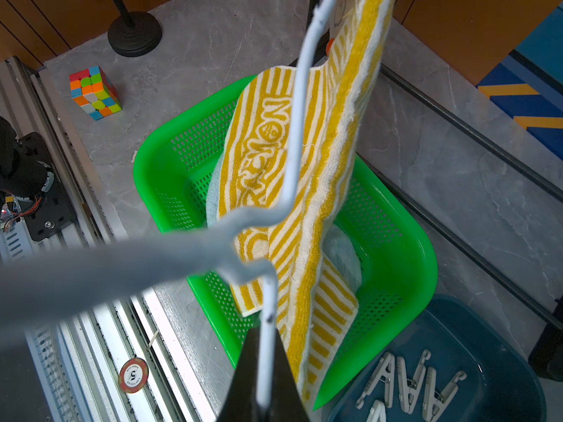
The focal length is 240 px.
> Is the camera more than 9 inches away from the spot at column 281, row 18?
Yes.
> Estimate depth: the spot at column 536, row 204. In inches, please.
17.3 inches.
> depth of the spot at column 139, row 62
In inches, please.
18.9 inches.
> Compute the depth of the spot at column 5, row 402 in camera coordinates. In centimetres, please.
30.4 centimetres.
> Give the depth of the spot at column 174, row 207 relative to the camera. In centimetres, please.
33.7 centimetres.
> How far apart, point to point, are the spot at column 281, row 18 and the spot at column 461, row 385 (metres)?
0.706 metres.
